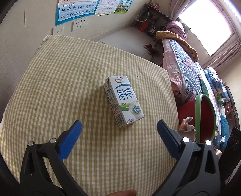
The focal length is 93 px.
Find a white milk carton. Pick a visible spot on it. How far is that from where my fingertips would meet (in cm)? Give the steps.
Where the fingertips would meet: at (119, 118), depth ≈ 13.1 cm
White milk carton: at (124, 101), depth ≈ 19.0 cm
Ahead = object depth − fingertip depth = 19.0 − 13.1 = 5.9 cm
Right of the fingertips ≈ 0.9 cm
Down from the fingertips ≈ -2.1 cm
Total distance = √(ahead² + right² + down²) = √(5.9² + 0.9² + (-2.1)²) = 6.3 cm
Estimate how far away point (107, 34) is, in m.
1.09
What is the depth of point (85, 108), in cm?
19.0
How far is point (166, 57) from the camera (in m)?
0.63
